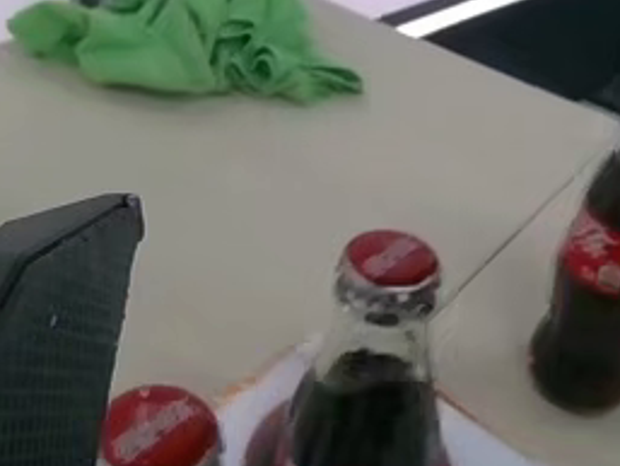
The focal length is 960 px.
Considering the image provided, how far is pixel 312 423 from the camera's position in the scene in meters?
0.293

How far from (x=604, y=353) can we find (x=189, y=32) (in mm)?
413

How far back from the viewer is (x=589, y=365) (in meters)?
0.459

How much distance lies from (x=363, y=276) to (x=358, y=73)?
1.602ft

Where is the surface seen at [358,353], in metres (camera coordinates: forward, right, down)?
(0.282, 0.014, 0.035)

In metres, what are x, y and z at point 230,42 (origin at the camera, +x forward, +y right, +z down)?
(0.729, -0.060, -0.147)

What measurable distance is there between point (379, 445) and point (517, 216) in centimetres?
36.1

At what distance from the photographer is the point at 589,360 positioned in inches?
17.99

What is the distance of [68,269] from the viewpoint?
0.085 metres

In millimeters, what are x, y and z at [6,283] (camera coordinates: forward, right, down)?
(76, -23, 4)

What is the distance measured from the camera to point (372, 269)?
26.6 centimetres

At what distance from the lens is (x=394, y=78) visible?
2.538 feet

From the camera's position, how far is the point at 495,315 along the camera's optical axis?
1.741ft

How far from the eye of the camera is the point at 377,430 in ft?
0.939

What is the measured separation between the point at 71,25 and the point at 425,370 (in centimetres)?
51.3

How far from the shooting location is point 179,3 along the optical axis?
74.0cm
